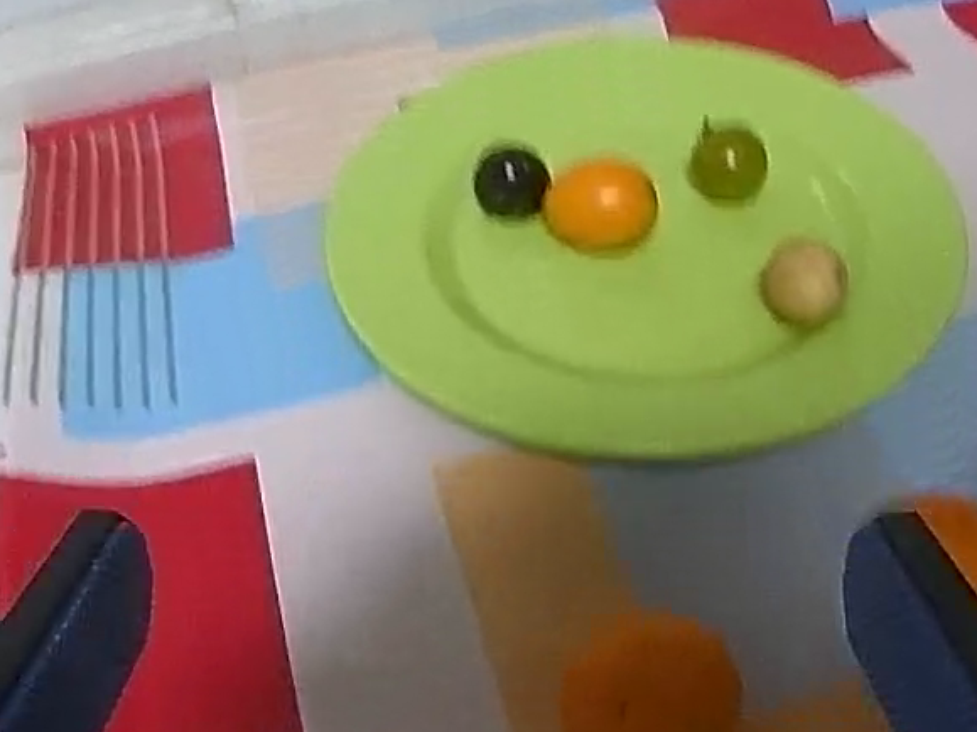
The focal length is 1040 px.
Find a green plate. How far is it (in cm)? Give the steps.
Pixel: (655, 348)
Endpoints: (326, 248), (964, 248)
Span in the image = 964 - 326 = 638 px
Actual span: about 21.4 cm
Distance = focal length * actual span / span in the image = 1040 * 21.4 / 638 = 34.9 cm
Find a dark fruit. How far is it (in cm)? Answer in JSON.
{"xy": [505, 179], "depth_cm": 35.9}
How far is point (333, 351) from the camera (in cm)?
33.5
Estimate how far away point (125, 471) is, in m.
0.295
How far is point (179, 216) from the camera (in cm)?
39.3
